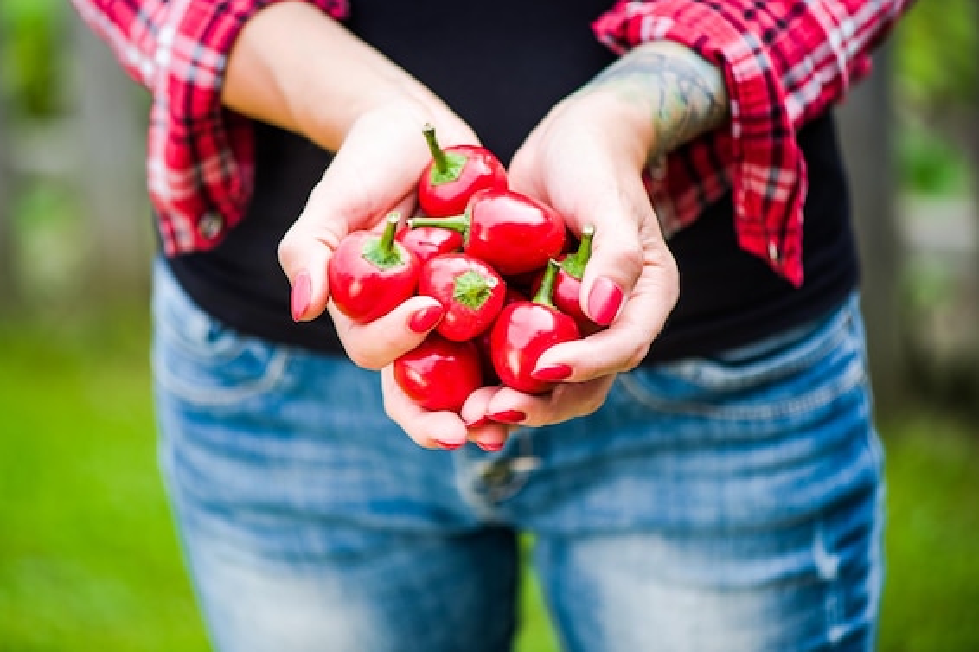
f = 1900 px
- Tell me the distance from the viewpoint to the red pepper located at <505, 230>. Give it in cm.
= 94.4
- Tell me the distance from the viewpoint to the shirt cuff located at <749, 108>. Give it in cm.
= 99.9
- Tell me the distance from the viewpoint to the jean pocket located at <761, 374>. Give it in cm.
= 104.0
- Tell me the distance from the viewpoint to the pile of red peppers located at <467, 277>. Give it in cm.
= 93.1
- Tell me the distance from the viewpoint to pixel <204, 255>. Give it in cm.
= 111.9
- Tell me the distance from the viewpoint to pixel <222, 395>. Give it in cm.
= 110.8
